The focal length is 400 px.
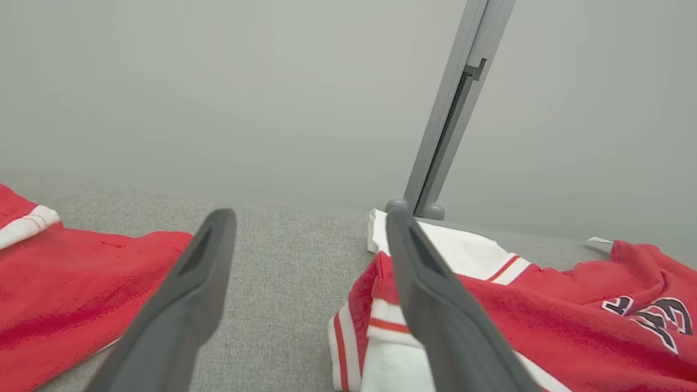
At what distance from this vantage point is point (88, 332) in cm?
20.0

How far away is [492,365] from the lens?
6.5 centimetres

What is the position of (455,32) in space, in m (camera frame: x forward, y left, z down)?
(0.607, -0.158, -0.244)

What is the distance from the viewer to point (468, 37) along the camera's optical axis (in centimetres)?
61.4

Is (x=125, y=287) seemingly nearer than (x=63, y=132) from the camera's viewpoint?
Yes

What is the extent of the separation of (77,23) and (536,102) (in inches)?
28.23

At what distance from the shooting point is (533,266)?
1.118 feet

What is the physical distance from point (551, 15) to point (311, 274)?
558 millimetres

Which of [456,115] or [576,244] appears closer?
[576,244]

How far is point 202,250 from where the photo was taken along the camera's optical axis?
8.7 centimetres

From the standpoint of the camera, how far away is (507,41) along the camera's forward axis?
0.620 metres

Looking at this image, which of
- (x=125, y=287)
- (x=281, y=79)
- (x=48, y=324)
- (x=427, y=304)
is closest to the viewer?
(x=427, y=304)

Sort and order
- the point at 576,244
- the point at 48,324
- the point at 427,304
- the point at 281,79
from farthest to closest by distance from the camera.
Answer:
1. the point at 281,79
2. the point at 576,244
3. the point at 48,324
4. the point at 427,304

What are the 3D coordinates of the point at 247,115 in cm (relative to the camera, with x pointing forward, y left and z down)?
(63.6, 16.4, -12.9)

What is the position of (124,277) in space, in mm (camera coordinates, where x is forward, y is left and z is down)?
(222, 130, 48)

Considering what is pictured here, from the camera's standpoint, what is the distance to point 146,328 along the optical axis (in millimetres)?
67

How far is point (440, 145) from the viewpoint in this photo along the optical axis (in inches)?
27.84

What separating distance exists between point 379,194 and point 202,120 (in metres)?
0.330

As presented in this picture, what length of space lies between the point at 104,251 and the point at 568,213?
779 millimetres

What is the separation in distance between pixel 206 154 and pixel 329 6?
0.307 metres

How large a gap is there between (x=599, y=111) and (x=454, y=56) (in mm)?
272

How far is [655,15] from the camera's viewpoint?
2.019 ft

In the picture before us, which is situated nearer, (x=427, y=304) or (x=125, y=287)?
(x=427, y=304)
